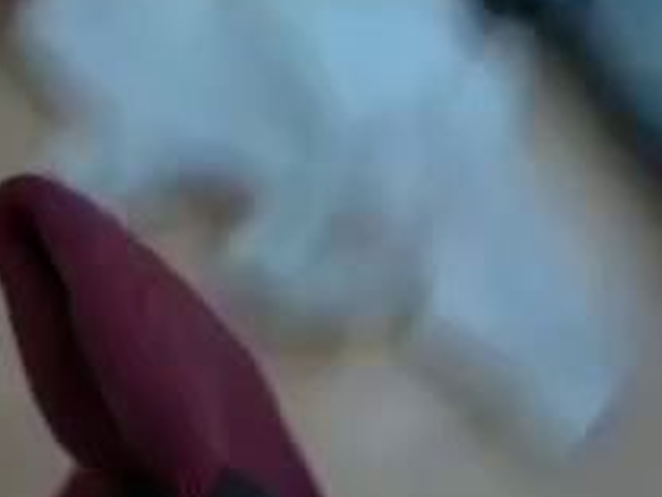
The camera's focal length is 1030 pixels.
Question: What's the camera's distance to the spot at (488,355), in millimetres?
Answer: 368 mm

Question: Which has the larger distance to the camera, the spot at (176,396) or the spot at (71,151)?
Answer: the spot at (71,151)

Question: Camera distance of the spot at (393,240), in millimetres?
Answer: 368 mm

Question: Checking: how far is the spot at (507,106) from my camera right now, in millimetres?
Answer: 443 mm

